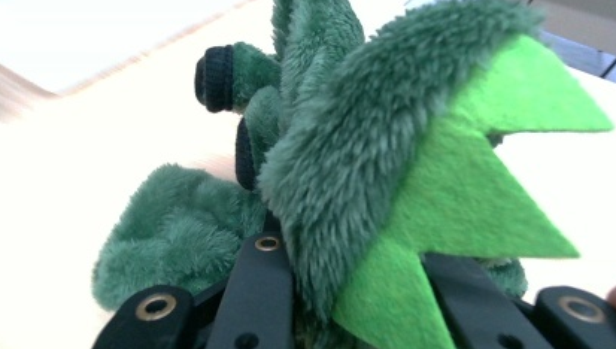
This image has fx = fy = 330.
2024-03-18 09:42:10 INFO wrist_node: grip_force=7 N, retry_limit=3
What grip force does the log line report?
7 N
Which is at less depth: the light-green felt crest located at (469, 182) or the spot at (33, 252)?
That would be the light-green felt crest located at (469, 182).
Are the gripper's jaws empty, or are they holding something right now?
They appear to be holding a fuzzy plush item.
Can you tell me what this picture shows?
A close-up of a dark green plush toy with bright green felt spikes at a black gripper, above a pale surface.
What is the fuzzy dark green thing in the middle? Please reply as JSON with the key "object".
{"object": "plush toy"}
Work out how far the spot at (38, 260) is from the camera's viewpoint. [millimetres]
Depth: 151 mm.
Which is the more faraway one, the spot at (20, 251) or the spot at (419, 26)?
The spot at (20, 251), by depth.
